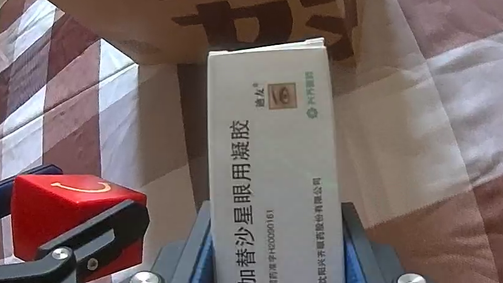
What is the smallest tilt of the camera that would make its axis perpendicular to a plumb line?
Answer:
62 degrees.
